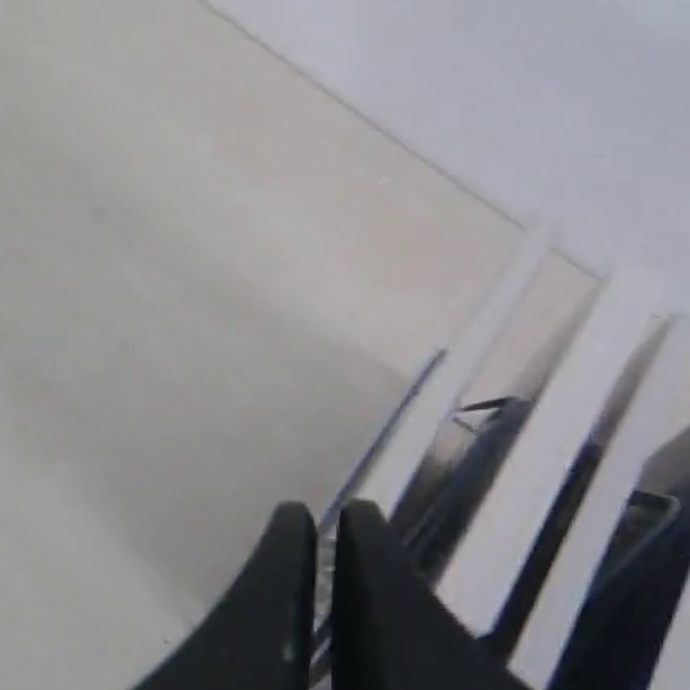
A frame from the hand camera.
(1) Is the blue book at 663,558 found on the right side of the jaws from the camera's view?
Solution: yes
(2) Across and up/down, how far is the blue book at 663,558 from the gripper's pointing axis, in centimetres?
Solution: right by 11.2 cm, then down by 8.5 cm
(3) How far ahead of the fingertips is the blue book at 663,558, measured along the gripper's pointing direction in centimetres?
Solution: 12.0 cm
